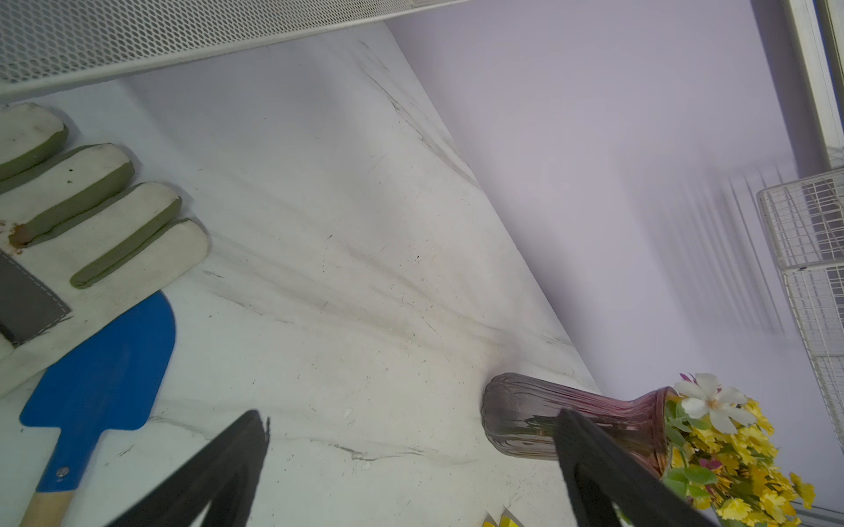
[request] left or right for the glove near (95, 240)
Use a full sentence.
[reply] To reach the glove near (95, 240), the hand has to go left.
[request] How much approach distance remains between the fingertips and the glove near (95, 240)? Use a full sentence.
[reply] Projected onto the approach axis, the distance from the fingertips to the glove near (95, 240) comes to 5.4in.
